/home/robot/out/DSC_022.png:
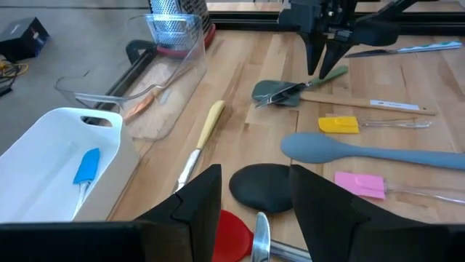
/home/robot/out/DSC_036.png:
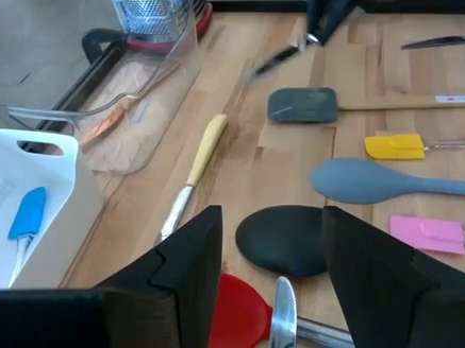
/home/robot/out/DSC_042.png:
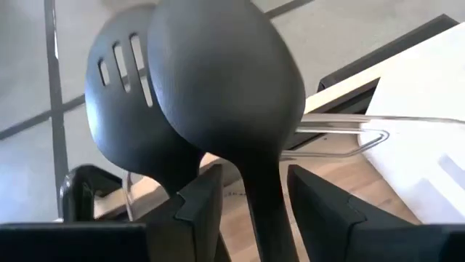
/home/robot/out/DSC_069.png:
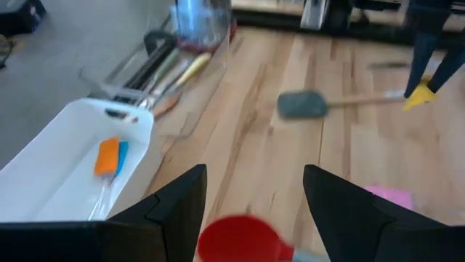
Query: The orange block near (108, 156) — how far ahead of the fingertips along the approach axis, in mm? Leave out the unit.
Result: 215
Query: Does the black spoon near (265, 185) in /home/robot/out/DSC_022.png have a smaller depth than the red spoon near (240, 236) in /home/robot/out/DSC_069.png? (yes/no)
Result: No.
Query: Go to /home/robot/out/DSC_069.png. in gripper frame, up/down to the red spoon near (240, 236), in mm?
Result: down 135
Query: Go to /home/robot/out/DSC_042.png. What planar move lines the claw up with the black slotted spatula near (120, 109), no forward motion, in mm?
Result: left 64 and up 28
